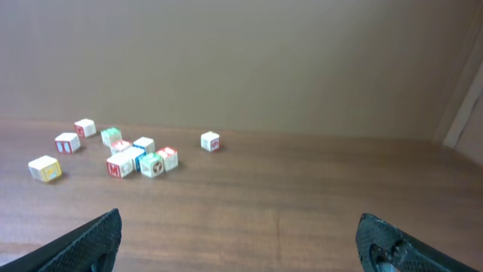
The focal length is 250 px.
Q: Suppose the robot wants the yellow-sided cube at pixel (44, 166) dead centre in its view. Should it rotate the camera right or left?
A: Left
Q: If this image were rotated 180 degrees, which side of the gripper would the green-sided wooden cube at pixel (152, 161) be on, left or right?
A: Right
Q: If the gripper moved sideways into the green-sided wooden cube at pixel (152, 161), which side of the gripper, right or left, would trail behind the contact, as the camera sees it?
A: Right
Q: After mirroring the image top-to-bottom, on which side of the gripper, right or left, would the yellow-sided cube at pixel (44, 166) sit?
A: Left
